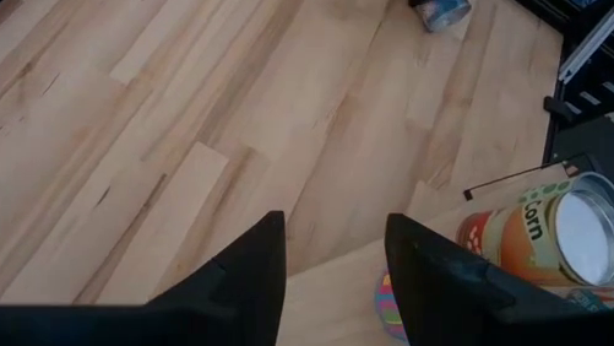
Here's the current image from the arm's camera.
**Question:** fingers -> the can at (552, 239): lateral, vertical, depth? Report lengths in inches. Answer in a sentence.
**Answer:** Go 6.2 inches to the right, 3.3 inches down and 5.5 inches forward.

